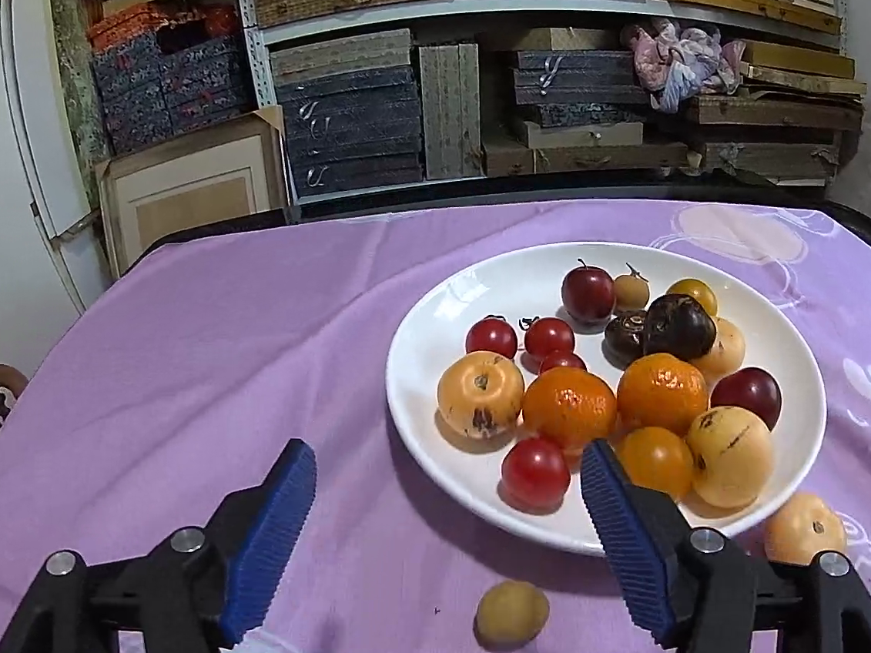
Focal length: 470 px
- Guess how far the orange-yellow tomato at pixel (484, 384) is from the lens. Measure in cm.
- Roughly 23.1 centimetres from the viewpoint.
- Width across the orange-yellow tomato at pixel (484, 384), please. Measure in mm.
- 42 millimetres wide.
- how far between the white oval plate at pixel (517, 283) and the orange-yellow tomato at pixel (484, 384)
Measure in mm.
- roughly 132 millimetres
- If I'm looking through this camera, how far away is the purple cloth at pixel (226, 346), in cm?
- It's 35.9 centimetres away.
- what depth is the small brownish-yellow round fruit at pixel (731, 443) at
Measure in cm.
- The small brownish-yellow round fruit at pixel (731, 443) sits about 16.8 centimetres away.
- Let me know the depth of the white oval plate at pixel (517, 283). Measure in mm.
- Approximately 345 millimetres.
